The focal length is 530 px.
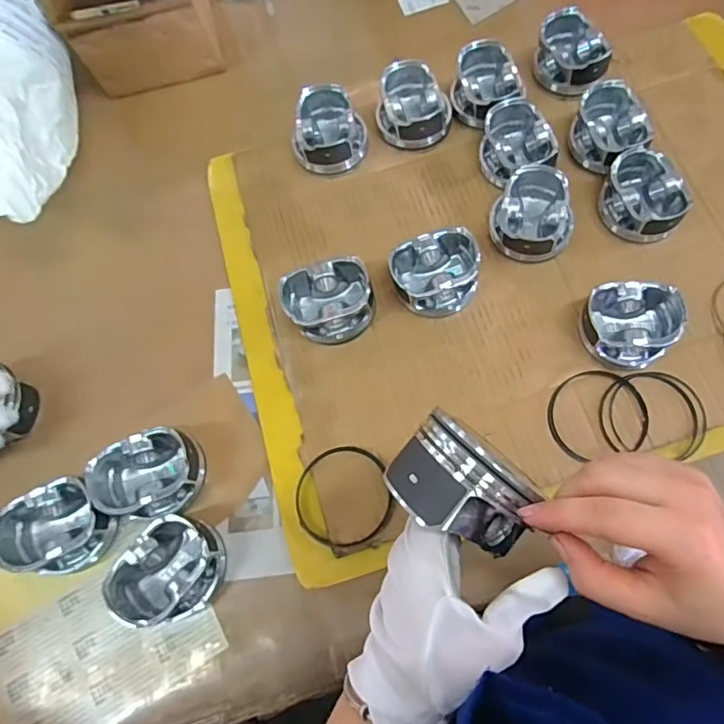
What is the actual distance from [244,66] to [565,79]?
42.8 centimetres

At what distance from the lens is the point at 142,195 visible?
2.100ft

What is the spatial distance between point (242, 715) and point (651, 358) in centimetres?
47.3

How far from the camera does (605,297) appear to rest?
479mm

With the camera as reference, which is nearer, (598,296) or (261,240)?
(598,296)

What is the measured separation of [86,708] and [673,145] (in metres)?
0.79

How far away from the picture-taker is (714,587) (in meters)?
0.21

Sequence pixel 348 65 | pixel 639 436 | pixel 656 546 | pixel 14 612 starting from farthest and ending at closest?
pixel 348 65 > pixel 14 612 > pixel 639 436 > pixel 656 546

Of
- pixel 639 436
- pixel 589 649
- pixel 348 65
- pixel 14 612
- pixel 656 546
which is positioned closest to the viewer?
pixel 656 546

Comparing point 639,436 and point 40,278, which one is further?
point 40,278

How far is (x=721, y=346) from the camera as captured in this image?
47.3 centimetres

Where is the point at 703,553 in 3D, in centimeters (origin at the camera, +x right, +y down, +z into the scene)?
(14.3, 8.0, 20.4)

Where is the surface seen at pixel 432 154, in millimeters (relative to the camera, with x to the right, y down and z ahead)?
(85, -237, 594)

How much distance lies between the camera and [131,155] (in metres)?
0.66

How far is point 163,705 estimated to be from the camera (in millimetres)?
463

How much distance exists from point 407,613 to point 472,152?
1.614ft

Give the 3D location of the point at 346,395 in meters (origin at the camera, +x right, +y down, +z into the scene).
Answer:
(-0.011, 0.032, 0.523)

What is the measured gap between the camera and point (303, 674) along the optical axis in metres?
0.45

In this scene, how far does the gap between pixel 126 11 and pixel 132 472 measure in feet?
1.57

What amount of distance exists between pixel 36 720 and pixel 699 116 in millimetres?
864

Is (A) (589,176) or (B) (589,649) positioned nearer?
(B) (589,649)

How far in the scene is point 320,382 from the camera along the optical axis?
52.9 centimetres

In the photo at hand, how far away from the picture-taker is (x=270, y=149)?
2.096 ft
